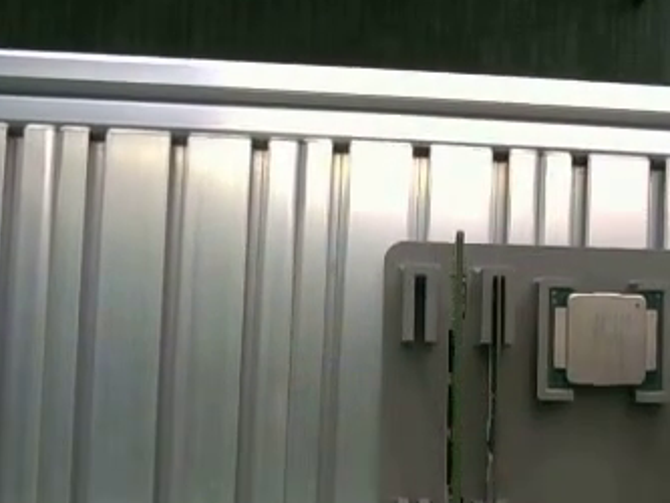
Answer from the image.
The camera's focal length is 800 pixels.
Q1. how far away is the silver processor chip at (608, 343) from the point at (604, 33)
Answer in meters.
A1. 1.046

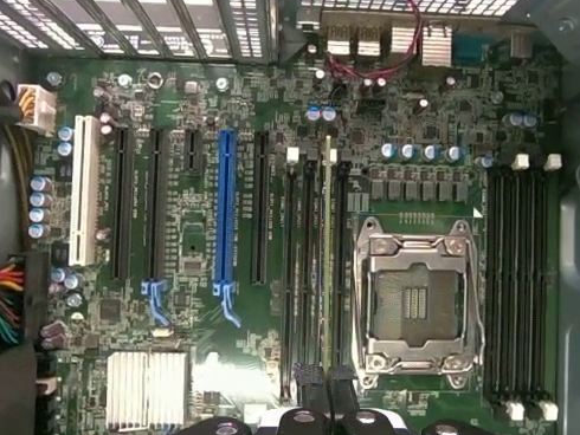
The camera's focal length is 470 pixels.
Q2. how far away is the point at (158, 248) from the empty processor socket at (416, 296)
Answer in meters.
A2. 0.156

